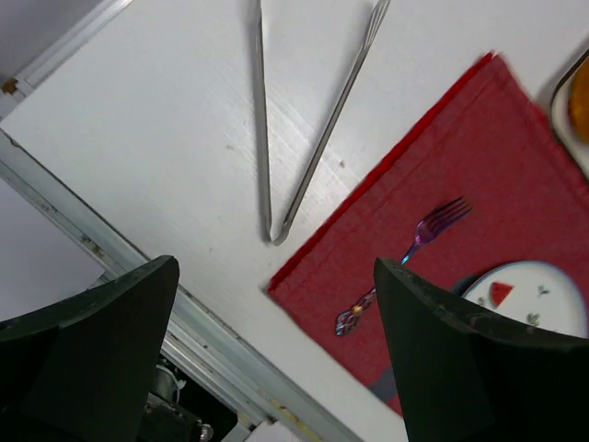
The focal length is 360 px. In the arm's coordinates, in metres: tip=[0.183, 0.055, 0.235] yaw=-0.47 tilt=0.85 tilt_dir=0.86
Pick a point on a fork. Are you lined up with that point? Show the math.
Fork: at (448, 214)
Spot straight below the gripper: (226, 226)
Gap right in the image ≈ 0.245 m
Gap up in the image ≈ 0.011 m
Image right, in the arm's axes = (cos(yaw), sin(yaw)) = (cos(-0.47), sin(-0.47)) = (0.892, -0.453)
Image up, in the arm's axes = (-sin(yaw), cos(yaw)) = (0.453, 0.892)
Move = gap right × image right + gap up × image up = 0.245 × (0.892, -0.453) + 0.011 × (0.453, 0.892) = (0.224, -0.101) m
Goal = tip + move = (0.183, 0.055) + (0.224, -0.101) = (0.407, -0.046) m
Distance to move = √(0.224² + (-0.101)²) = 0.246 m
Lined up (within 0.02 m)? 0.246 ≥ 0.02, so no
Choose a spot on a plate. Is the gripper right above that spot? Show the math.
Plate: at (535, 294)
Spot straight below the gripper: (226, 226)
Gap right in the image ≈ 0.373 m
Gap up in the image ≈ -0.089 m
Image right, in the arm's axes = (cos(yaw), sin(yaw)) = (cos(-0.47), sin(-0.47)) = (0.892, -0.453)
Image up, in the arm's axes = (-sin(yaw), cos(yaw)) = (0.453, 0.892)
Move = gap right × image right + gap up × image up = 0.373 × (0.892, -0.453) + (-0.089) × (0.453, 0.892) = (0.292, -0.248) m
Goal = tip + move = (0.183, 0.055) + (0.292, -0.248) = (0.475, -0.193) m
Distance to move = √(0.292² + (-0.248)²) = 0.383 m
Lined up (within 0.02 m)? 0.383 ≥ 0.02, so no
